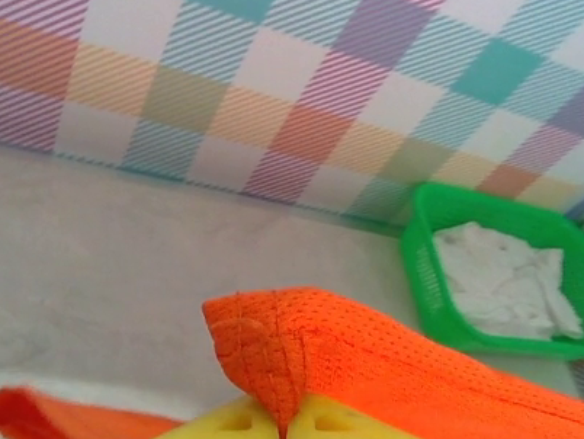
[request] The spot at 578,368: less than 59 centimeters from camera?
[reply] no
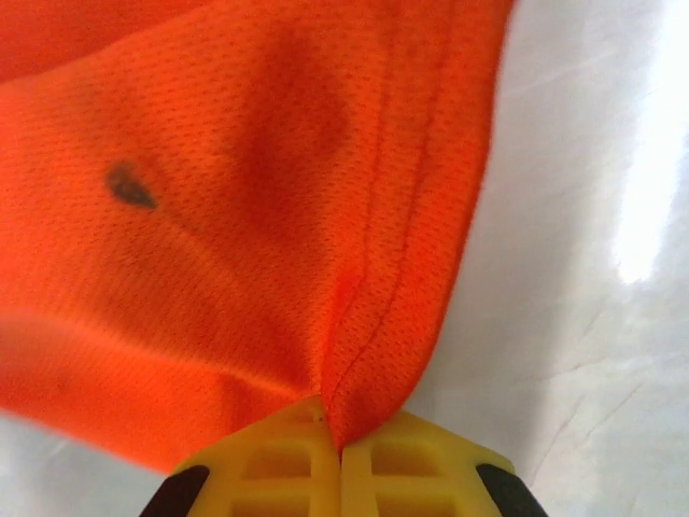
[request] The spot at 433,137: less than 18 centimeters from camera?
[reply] yes
